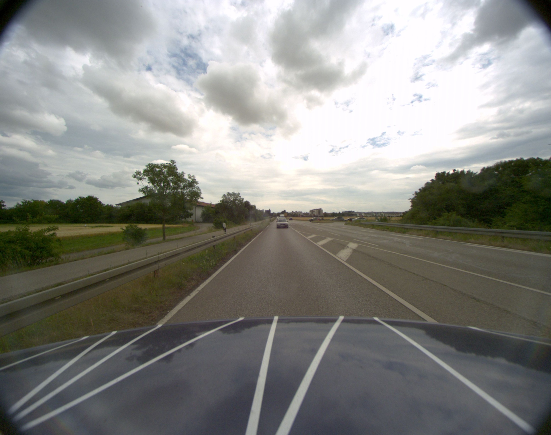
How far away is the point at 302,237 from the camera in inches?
607

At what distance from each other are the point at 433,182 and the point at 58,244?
141 feet

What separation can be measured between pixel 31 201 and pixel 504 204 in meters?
96.4

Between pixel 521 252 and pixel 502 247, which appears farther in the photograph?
pixel 502 247

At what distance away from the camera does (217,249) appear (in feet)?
28.4

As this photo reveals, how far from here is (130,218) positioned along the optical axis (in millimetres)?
52354

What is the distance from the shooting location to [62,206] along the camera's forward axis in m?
53.0

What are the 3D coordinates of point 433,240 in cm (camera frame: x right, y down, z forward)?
(972, 127, 1198)

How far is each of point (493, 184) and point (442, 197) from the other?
713 cm

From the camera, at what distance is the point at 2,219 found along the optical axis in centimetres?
5203

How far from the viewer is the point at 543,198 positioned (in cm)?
1207

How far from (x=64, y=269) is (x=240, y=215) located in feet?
137

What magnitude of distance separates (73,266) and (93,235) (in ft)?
65.7

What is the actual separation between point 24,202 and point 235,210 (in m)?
57.0

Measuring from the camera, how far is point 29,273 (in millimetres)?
6679

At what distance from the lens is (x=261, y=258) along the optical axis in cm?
797

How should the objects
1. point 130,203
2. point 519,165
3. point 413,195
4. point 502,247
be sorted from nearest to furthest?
point 502,247 < point 519,165 < point 413,195 < point 130,203

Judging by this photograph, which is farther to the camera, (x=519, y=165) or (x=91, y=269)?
(x=519, y=165)

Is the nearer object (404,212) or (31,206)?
(404,212)

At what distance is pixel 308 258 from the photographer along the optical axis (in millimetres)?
7760

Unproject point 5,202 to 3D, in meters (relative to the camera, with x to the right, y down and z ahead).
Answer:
(-76.47, -4.97, 54.53)

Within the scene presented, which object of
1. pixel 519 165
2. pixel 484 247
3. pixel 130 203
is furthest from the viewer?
pixel 130 203

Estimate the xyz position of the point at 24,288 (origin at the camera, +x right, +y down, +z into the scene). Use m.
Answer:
(-6.74, 1.84, 5.17)
